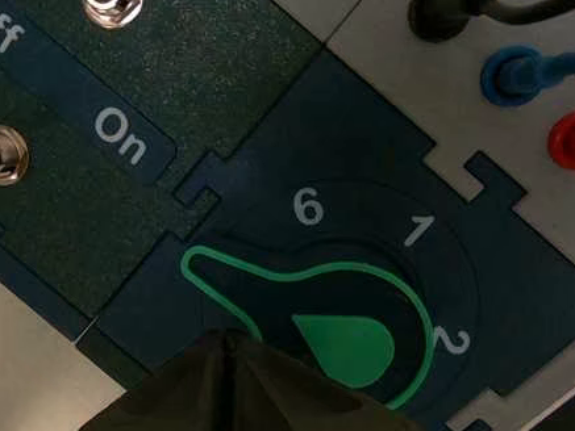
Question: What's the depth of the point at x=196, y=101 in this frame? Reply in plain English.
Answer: Roughly 144 millimeters from the viewpoint.

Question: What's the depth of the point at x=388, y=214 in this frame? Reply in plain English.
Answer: Roughly 150 millimeters from the viewpoint.

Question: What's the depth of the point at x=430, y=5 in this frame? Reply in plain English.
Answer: Roughly 135 millimeters from the viewpoint.

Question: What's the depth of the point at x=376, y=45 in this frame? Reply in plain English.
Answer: Roughly 142 millimeters from the viewpoint.

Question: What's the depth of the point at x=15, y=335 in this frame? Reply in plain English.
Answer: Roughly 246 millimeters from the viewpoint.

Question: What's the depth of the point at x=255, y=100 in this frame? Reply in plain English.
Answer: Roughly 144 millimeters from the viewpoint.

